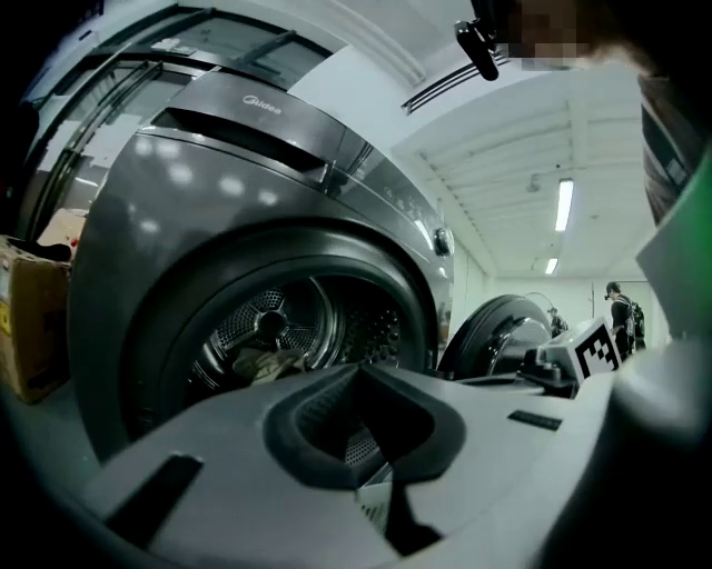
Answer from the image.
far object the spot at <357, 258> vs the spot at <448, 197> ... the spot at <448, 197>
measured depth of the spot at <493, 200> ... 6.8 feet
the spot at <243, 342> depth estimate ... 1.6 feet
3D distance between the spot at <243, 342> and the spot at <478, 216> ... 12.0 feet
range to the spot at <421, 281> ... 0.9 feet
